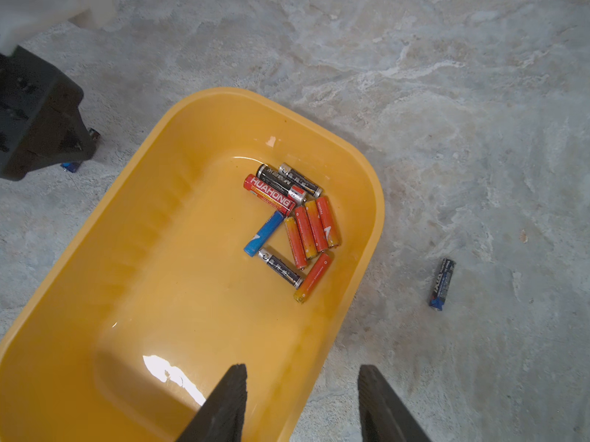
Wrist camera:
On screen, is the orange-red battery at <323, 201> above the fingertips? Yes.
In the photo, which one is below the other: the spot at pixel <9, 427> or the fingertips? In the photo, the spot at pixel <9, 427> is below the fingertips.
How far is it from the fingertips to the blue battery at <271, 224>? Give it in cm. About 13.9 cm straight-line.
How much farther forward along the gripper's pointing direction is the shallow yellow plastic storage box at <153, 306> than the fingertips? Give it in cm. 9.9 cm in the pointing direction.
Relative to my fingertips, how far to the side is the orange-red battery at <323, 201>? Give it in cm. It's 1.7 cm right.
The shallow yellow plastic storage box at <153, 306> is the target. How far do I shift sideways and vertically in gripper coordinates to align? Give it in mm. The gripper should go 127 mm left and 58 mm down.
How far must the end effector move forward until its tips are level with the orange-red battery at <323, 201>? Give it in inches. About 5.9 in, forward only.
